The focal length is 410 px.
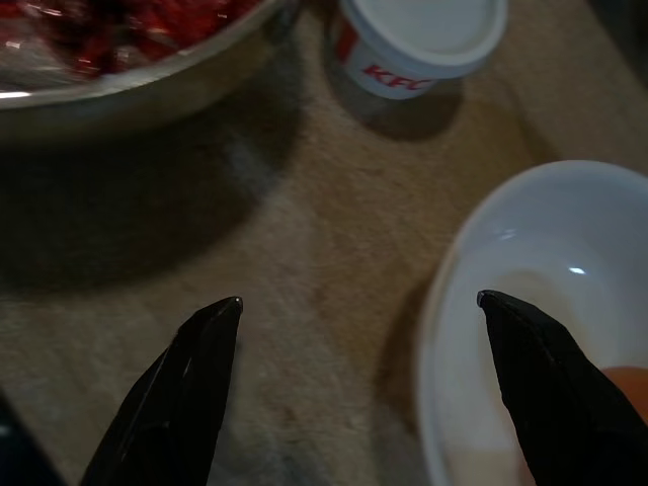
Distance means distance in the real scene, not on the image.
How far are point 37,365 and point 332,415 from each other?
10.2 centimetres

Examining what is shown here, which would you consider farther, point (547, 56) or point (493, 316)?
point (547, 56)

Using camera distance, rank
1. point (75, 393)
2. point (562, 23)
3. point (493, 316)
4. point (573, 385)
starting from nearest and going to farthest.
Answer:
point (573, 385) < point (493, 316) < point (75, 393) < point (562, 23)

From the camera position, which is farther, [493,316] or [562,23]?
[562,23]

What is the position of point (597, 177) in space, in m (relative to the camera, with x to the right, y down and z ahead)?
(0.109, -0.024, 0.161)

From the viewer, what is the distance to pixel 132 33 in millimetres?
138

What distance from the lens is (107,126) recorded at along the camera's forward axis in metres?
0.09

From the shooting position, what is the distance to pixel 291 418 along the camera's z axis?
15.1cm

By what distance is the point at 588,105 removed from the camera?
0.23m

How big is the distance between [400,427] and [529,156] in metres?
0.15

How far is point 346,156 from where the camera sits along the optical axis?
0.586 feet

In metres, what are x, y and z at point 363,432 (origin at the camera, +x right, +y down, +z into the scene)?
(0.015, 0.075, 0.157)

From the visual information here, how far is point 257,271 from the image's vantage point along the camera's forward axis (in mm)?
158

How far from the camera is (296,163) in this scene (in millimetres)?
171

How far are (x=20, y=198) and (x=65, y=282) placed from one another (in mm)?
32

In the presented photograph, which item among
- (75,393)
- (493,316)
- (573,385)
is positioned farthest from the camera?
(75,393)

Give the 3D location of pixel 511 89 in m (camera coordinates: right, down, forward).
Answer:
(0.099, -0.079, 0.214)

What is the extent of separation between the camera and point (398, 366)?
16.6 centimetres

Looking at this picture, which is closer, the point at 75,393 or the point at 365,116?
the point at 75,393

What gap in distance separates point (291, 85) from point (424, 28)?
5.9 centimetres

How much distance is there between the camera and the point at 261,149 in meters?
0.17

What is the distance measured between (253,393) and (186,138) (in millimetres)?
100
